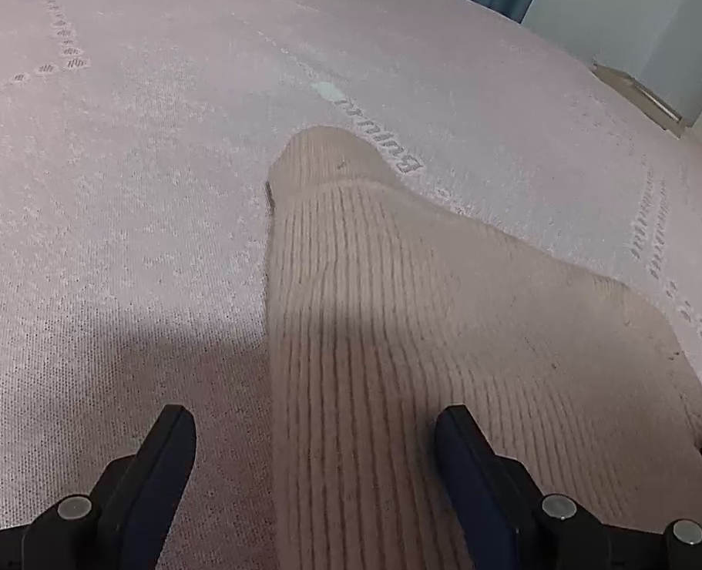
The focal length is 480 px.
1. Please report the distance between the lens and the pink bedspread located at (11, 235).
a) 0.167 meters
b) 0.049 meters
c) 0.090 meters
a) 0.167 meters
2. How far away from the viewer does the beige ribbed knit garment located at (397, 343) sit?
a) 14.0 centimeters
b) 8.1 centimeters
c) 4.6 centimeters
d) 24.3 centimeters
a) 14.0 centimeters
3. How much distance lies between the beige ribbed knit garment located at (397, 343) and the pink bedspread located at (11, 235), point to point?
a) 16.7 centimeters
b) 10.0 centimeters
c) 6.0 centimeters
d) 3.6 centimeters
a) 16.7 centimeters
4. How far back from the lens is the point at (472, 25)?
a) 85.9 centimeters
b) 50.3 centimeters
a) 85.9 centimeters
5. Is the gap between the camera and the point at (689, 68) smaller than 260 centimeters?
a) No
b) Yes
b) Yes
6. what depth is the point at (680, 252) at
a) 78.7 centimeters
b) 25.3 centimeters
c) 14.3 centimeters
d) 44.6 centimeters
d) 44.6 centimeters
